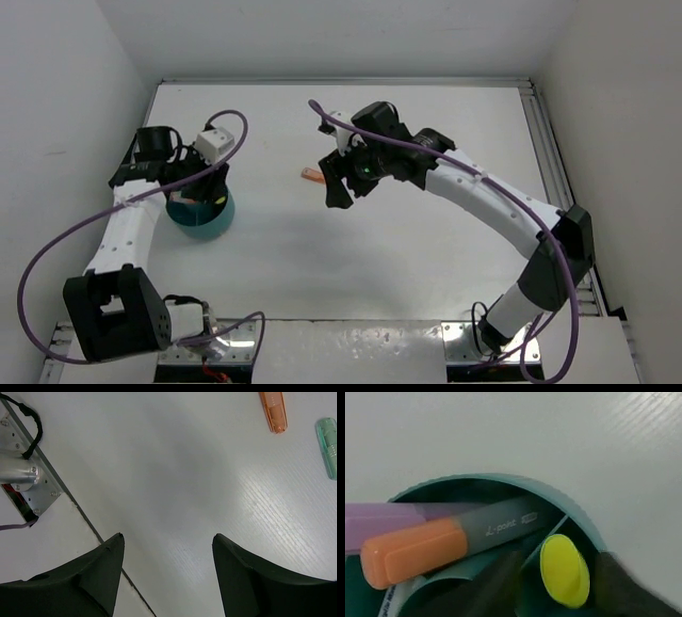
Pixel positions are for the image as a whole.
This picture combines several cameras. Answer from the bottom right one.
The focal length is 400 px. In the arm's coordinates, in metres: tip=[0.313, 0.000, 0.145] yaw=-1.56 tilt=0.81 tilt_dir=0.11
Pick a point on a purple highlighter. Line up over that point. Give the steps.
Purple highlighter: at (357, 529)
Going straight down, the gripper lands at: (562, 551)
Offset right in the picture ≈ -0.083 m
Offset up in the picture ≈ 0.011 m
Picture right, in the arm's axes = (cos(yaw), sin(yaw)) = (cos(-1.56), sin(-1.56)) = (0.011, -1.000)
Picture up, in the arm's axes = (-sin(yaw), cos(yaw)) = (1.000, 0.011)
Move = offset right * picture right + offset up * picture up = -0.083 * (0.011, -1.000) + 0.011 * (1.000, 0.011) = (0.010, 0.083) m
Goal = tip + move = (0.313, 0.000) + (0.010, 0.083) = (0.323, 0.083) m
Length of the move = sqrt(0.010^2 + 0.083^2) = 0.084 m
Lined up to begin with (within 0.02 m)? 0.084 >= 0.02, so no
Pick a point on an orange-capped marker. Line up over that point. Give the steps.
Orange-capped marker: at (413, 553)
Going straight down, the gripper lands at: (562, 551)
Offset right in the picture ≈ -0.062 m
Offset up in the picture ≈ 0.000 m
Picture right, in the arm's axes = (cos(yaw), sin(yaw)) = (cos(-1.56), sin(-1.56)) = (0.011, -1.000)
Picture up, in the arm's axes = (-sin(yaw), cos(yaw)) = (1.000, 0.011)
Move = offset right * picture right + offset up * picture up = -0.062 * (0.011, -1.000) + 0.000 * (1.000, 0.011) = (-0.001, 0.062) m
Goal = tip + move = (0.313, 0.000) + (-0.001, 0.062) = (0.312, 0.062) m
Length of the move = sqrt((-0.001)^2 + 0.062^2) = 0.062 m
Lined up to begin with (within 0.02 m)? 0.062 >= 0.02, so no
